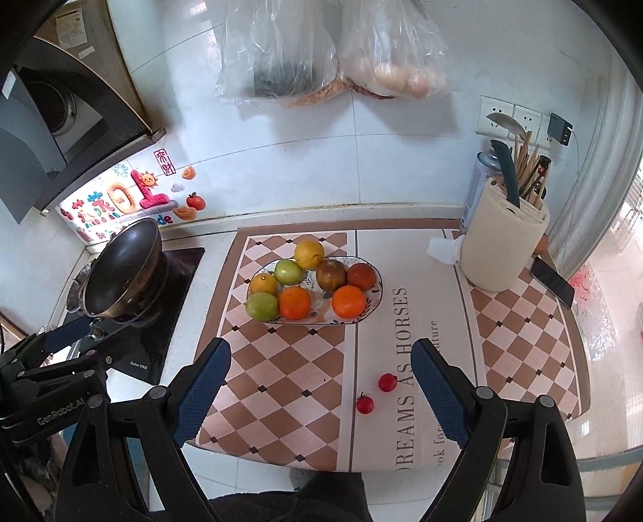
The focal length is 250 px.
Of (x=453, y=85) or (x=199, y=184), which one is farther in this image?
(x=199, y=184)

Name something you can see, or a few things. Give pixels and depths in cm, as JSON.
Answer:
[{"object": "plate", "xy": [374, 297], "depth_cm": 47.4}]

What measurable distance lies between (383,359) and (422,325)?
10.3 centimetres

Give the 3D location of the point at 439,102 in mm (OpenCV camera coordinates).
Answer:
(235, -335, 363)

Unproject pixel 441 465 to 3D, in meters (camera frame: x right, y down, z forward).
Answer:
(0.203, 0.323, 0.281)

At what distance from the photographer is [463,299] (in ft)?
1.50

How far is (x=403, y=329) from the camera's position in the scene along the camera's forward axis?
0.45 m

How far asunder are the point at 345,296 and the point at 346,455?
28.3cm

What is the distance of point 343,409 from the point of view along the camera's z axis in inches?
14.76

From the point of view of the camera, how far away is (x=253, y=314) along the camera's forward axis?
0.45 meters

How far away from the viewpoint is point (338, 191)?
58.2 centimetres

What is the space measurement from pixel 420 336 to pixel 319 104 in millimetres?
486

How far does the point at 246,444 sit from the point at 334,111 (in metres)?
0.65

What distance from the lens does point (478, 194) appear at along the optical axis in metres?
0.44

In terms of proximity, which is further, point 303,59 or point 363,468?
point 363,468

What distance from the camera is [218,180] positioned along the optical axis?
56.1 cm

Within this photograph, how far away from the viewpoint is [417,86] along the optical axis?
27.0 centimetres

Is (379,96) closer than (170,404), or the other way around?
(170,404)
